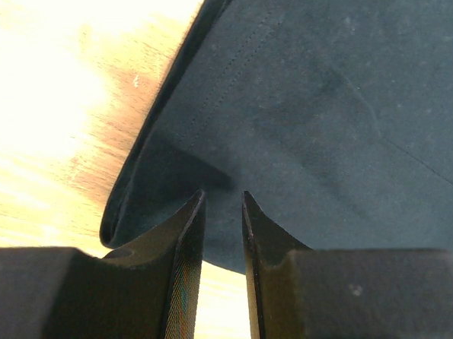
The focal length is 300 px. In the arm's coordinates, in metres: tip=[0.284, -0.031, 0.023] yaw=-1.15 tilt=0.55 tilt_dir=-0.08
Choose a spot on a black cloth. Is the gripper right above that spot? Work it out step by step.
Black cloth: pixel (321, 97)
Spot straight below the gripper: (218, 190)
Offset right in the picture ≈ 0.056 m
Offset up in the picture ≈ 0.045 m
Picture right, in the arm's axes = (cos(yaw), sin(yaw)) = (cos(-1.15), sin(-1.15)) = (0.408, -0.913)
Picture up, in the arm's axes = (-sin(yaw), cos(yaw)) = (0.913, 0.408)
Move = offset right * picture right + offset up * picture up = 0.056 * (0.408, -0.913) + 0.045 * (0.913, 0.408) = (0.064, -0.033) m
New position = tip + move = (0.284, -0.031) + (0.064, -0.033) = (0.348, -0.064) m
Distance to move = sqrt(0.064^2 + (-0.033)^2) = 0.072 m
Lined up (within 0.02 m)? 0.072 >= 0.02, so no
